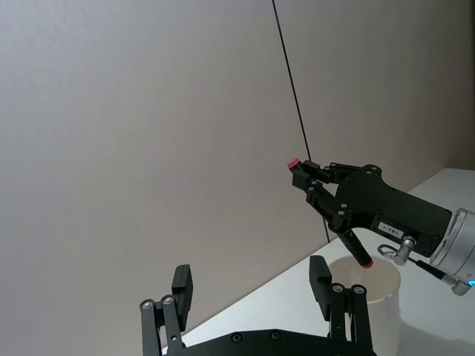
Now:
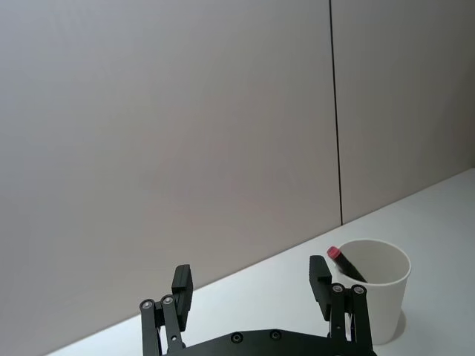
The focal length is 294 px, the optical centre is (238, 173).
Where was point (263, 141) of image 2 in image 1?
[240, 171]
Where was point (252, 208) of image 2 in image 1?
[239, 239]
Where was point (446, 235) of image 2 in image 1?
hidden
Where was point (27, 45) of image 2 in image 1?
out of view
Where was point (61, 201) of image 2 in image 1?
[37, 263]
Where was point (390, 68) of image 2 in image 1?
[350, 85]
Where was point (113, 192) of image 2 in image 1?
[93, 245]
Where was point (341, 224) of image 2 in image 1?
[328, 241]
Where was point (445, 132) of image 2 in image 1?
[414, 137]
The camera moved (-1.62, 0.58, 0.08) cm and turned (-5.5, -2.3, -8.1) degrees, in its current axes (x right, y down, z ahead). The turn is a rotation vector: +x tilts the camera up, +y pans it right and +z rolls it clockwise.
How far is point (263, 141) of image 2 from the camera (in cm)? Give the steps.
Same point in image 1: (240, 171)
Lens distortion: small
Without the rotation = (240, 171) rotated by (5.5, 2.3, 8.1) degrees = (254, 144)
Shift in x = 254 − 263 = -9 px, too small to triangulate
Depth by eye ≈ 49.2 cm
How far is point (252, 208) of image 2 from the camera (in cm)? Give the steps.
Same point in image 1: (239, 239)
Lens distortion: small
Without the rotation = (239, 239) rotated by (5.5, 2.3, 8.1) degrees = (243, 210)
Shift in x = 243 − 252 = -9 px, too small to triangulate
Depth by eye ≈ 52.1 cm
